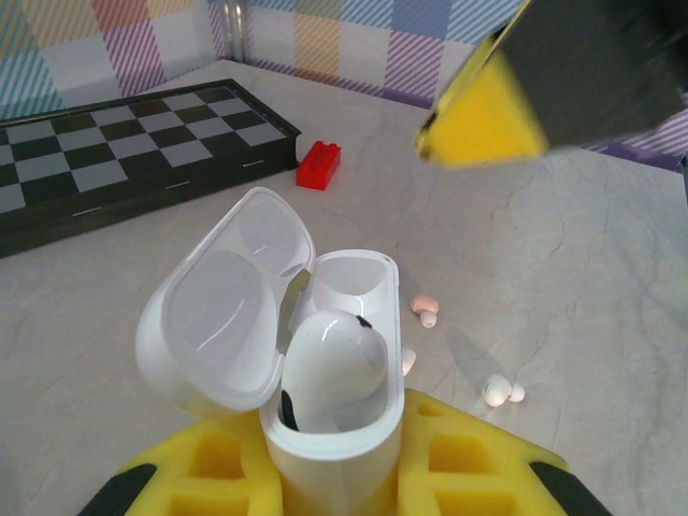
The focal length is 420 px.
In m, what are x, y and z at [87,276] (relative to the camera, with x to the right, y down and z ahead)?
(-0.202, 0.014, 0.338)

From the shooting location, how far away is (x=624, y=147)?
588 mm

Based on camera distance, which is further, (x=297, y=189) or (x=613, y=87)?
(x=297, y=189)

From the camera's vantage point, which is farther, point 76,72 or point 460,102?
point 76,72

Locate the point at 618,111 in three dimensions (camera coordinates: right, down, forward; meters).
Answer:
(0.086, -0.045, 0.128)

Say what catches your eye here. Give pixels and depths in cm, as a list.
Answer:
- red block (318, 165): 44.3 cm
- lid (220, 323): 6.2 cm

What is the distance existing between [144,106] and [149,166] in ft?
0.452

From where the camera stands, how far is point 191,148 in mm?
415

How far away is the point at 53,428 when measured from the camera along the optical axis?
246 millimetres

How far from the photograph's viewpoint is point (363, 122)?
0.571 metres

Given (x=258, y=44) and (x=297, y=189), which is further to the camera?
(x=258, y=44)

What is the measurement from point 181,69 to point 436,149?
68.3cm

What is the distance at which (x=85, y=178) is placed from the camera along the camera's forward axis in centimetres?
36.9

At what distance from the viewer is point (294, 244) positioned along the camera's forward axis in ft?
0.305

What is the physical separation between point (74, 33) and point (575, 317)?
65.5 centimetres

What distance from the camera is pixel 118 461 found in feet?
0.769

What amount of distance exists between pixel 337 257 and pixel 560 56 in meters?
0.095

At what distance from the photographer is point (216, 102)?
0.499 metres
